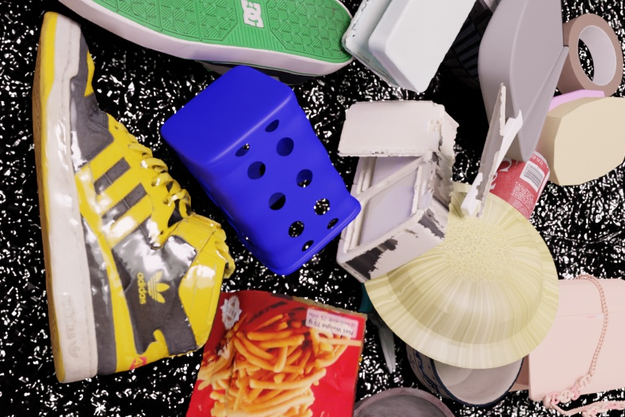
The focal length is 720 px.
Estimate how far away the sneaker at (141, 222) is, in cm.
49.1
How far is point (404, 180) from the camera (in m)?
0.515
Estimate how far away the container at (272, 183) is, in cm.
51.9
